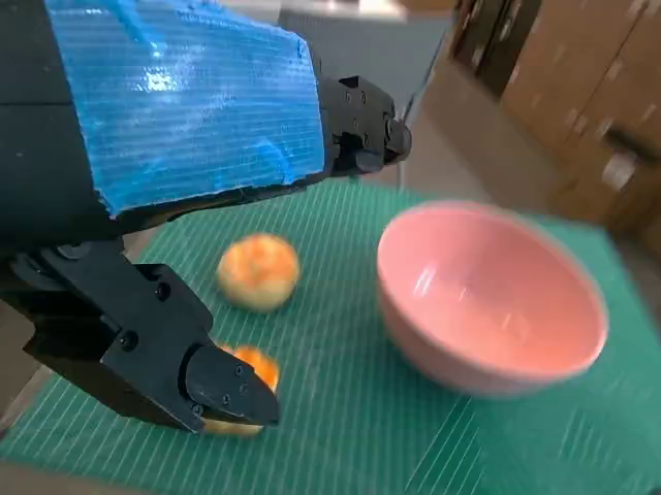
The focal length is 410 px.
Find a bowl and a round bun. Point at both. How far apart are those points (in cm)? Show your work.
Bowl: at (494, 311), depth ≈ 40.4 cm
Round bun: at (258, 272), depth ≈ 38.0 cm
Offset across the image ≈ 23.5 cm
Depth offset = 40.4 − 38.0 = 2.4 cm
Straight-line distance = √(offset across the image² + depth offset²) = √(23.5² + 2.4²) = 23.6 cm
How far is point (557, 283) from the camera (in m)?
0.373
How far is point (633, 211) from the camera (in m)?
1.692
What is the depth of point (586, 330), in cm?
33.1
